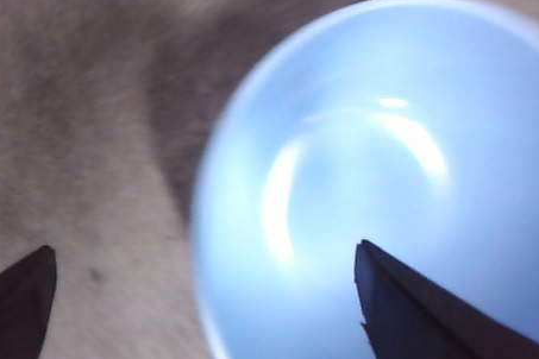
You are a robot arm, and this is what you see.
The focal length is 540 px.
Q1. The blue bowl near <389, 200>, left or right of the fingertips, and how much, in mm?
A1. Estimate: 62 millimetres to the right.

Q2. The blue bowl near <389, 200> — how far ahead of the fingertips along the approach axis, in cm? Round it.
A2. Roughly 6 centimetres ahead of the tips.

